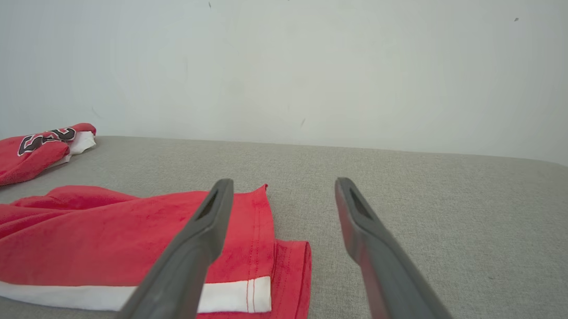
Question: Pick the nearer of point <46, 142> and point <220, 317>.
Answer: point <220, 317>

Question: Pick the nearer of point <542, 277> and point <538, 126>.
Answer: point <542, 277>

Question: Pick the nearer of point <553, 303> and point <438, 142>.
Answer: point <553, 303>

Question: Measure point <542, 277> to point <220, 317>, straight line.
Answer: 0.265 meters

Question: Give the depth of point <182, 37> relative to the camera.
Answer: 0.548 meters

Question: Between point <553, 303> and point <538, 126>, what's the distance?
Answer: 0.446 meters

